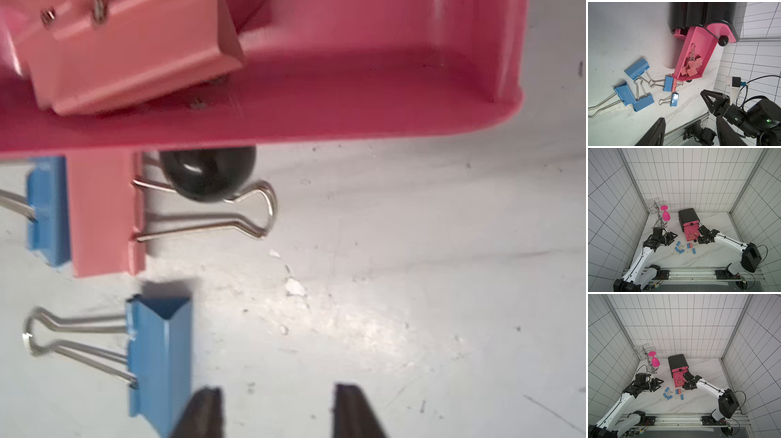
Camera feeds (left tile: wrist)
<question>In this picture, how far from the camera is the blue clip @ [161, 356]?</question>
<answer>~19.8 cm</answer>
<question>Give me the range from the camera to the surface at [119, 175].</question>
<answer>~18.4 cm</answer>
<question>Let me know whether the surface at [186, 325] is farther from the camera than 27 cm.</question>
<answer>no</answer>
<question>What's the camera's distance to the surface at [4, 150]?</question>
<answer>~13.7 cm</answer>
